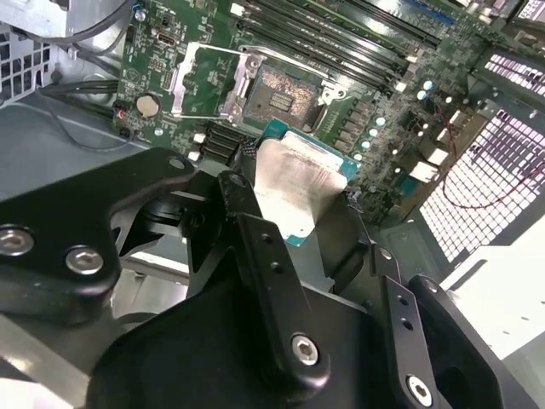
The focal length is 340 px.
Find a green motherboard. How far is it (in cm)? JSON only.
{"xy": [366, 76], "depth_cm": 29.6}
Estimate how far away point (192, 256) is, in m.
0.106
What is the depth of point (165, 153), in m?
0.104
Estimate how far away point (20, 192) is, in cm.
22.7
